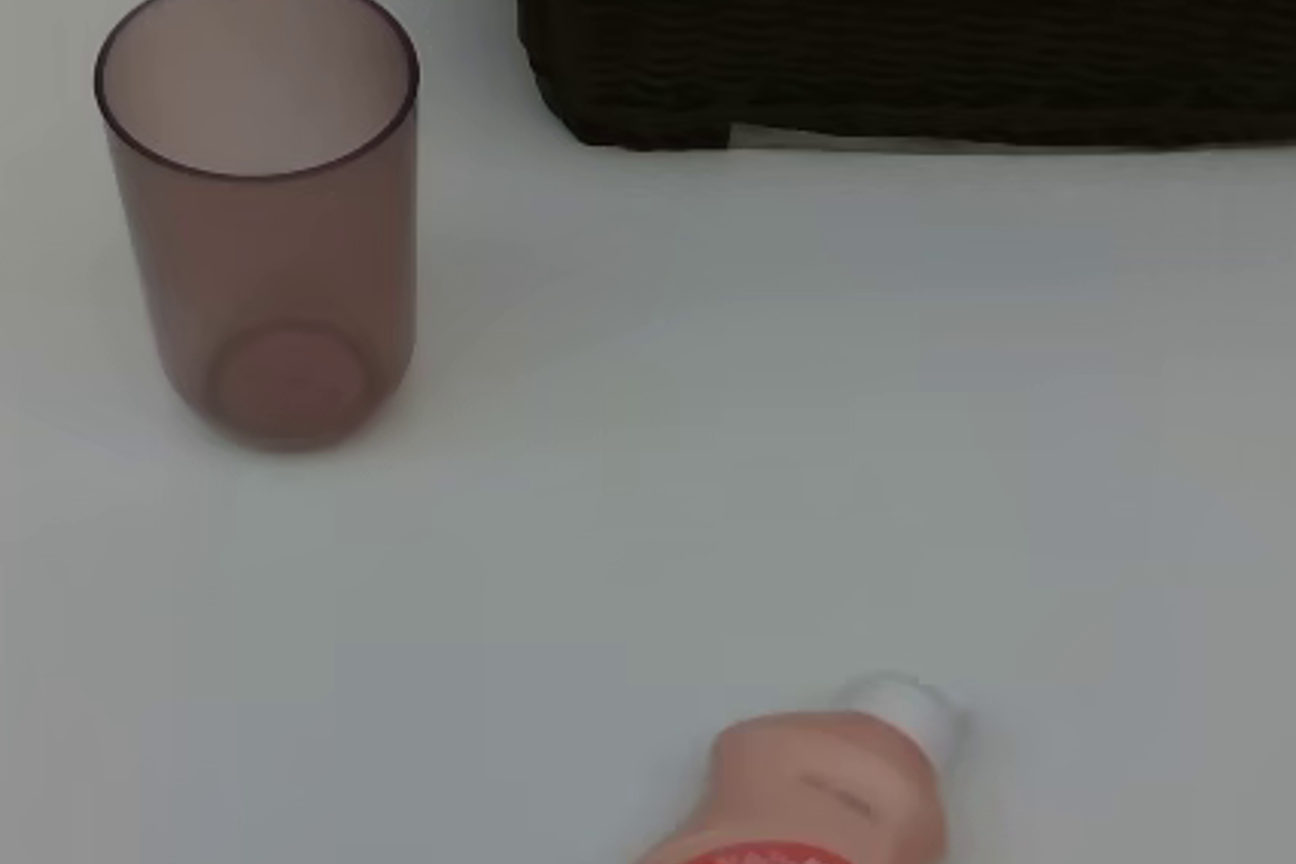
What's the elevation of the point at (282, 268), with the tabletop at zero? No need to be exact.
About 7 centimetres.

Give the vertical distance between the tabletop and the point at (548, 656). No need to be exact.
About 0 centimetres.

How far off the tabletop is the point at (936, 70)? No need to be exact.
About 4 centimetres.

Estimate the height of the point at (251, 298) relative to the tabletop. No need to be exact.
About 6 centimetres.

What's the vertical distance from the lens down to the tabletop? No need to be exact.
About 37 centimetres.

